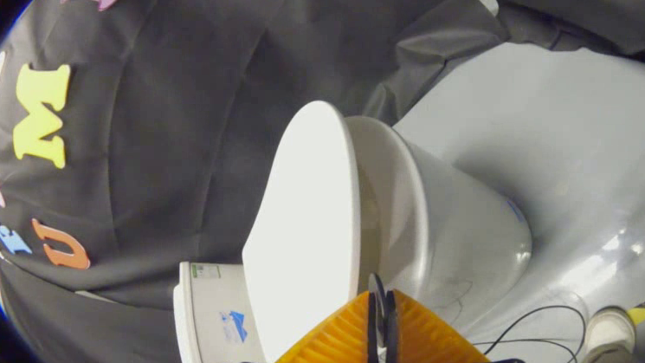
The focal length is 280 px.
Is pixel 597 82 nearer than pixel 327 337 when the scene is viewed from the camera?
No

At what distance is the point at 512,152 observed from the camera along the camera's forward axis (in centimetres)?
54.6

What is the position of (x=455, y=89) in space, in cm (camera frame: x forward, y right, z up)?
(73.8, 39.2, 32.8)

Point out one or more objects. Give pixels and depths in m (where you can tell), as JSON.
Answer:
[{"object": "white toilet lid", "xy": [302, 232]}, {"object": "white bowl", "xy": [471, 241]}, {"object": "seat", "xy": [389, 202]}, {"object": "tank", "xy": [207, 327], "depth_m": 0.439}]

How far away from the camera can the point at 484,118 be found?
0.635 m

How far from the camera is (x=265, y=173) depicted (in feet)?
3.462

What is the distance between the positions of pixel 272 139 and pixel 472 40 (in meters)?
0.766

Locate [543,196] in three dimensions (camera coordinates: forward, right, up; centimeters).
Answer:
(46.1, 46.8, -3.7)

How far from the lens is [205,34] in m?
0.643

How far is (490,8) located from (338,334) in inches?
42.49

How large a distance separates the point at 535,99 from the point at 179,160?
1.089 metres

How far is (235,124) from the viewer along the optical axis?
0.880 m

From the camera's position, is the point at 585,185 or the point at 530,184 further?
the point at 530,184

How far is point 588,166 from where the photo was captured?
0.371 meters

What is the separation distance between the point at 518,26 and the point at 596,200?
613 millimetres

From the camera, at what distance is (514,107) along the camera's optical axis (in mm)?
553

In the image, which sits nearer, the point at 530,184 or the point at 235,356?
the point at 235,356

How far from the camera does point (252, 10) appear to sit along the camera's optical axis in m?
0.637
